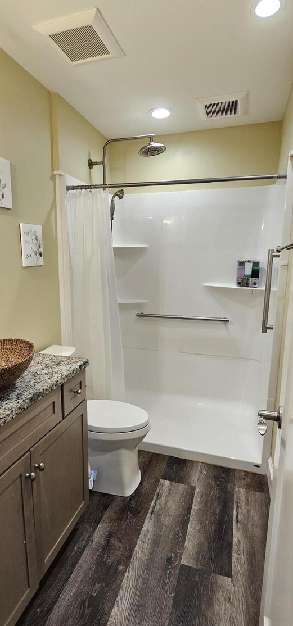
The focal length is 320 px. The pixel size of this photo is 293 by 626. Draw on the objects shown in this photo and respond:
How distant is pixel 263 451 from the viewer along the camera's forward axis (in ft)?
6.89

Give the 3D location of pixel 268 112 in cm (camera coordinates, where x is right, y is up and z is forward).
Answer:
(86, 140, 229)

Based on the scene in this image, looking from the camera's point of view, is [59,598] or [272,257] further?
[272,257]

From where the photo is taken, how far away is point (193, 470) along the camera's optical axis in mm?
2149

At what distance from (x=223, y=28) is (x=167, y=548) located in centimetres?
245

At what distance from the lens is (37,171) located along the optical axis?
1890 mm

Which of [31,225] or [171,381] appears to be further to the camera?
[171,381]

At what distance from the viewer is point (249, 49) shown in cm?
162

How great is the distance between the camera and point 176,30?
4.88 ft

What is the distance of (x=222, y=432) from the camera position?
8.19ft

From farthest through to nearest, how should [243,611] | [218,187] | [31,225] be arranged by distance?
[218,187], [31,225], [243,611]

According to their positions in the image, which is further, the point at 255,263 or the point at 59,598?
the point at 255,263

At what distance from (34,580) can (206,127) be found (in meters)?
2.99

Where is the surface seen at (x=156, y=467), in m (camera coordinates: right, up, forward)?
(0.07, -1.06, 2.17)

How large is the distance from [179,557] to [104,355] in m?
1.23

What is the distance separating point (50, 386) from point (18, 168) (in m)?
1.20

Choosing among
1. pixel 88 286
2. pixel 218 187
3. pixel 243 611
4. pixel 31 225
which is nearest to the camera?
pixel 243 611

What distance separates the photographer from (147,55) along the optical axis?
65.1 inches

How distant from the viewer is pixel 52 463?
4.35ft

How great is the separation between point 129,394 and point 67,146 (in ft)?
6.95

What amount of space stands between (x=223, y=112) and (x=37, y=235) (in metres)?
1.57

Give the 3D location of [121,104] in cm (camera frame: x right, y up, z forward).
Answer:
(-17, 139, 216)

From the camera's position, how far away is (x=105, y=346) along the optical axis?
7.44 feet
